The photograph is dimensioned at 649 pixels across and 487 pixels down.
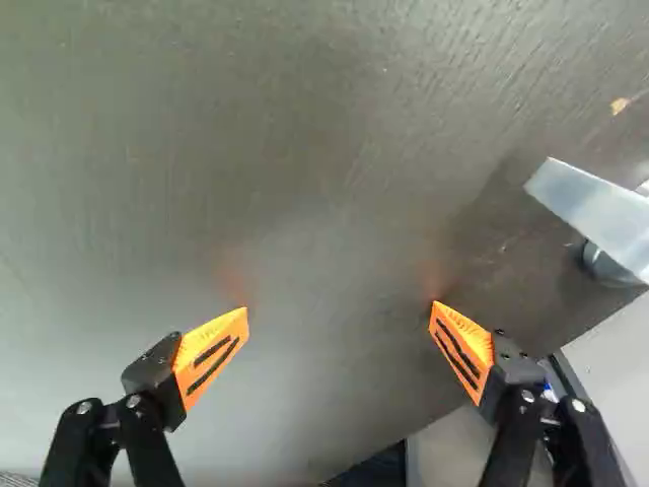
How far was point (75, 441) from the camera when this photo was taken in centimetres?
8.3

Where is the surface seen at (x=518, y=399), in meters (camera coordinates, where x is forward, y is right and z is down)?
(0.101, 0.078, 0.062)

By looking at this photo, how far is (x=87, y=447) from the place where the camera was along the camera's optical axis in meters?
0.083

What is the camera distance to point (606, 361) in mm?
435

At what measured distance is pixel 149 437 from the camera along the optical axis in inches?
3.42

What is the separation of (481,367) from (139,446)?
14.8cm

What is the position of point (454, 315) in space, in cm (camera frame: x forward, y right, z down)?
(15.7, 7.9, 4.0)

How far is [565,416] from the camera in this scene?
0.317 feet

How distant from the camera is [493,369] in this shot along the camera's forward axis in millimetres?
113

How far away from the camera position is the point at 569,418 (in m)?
0.094

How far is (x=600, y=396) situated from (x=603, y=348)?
8.8 centimetres

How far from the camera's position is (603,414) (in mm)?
408

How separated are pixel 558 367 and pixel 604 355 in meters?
0.087

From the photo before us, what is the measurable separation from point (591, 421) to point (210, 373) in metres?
0.179

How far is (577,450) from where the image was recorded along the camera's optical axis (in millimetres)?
84

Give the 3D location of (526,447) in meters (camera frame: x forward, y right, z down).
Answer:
(0.084, 0.069, 0.069)
